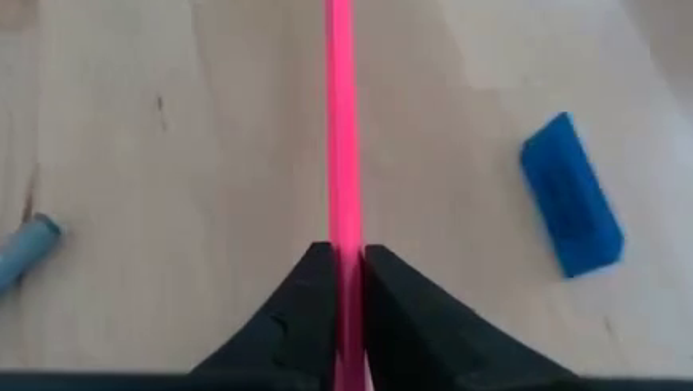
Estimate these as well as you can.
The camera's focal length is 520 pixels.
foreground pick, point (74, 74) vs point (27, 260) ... Point (27, 260)
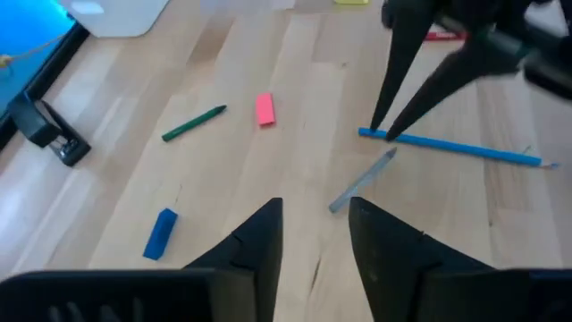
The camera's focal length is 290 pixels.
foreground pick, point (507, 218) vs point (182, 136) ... Point (507, 218)
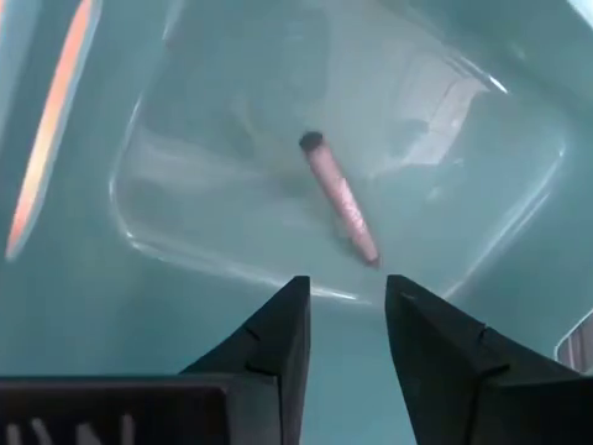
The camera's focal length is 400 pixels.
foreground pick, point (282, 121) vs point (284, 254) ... Point (282, 121)
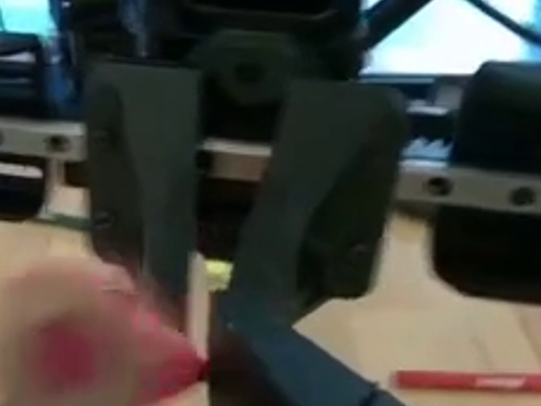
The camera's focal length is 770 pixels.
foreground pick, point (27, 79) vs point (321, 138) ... Point (321, 138)
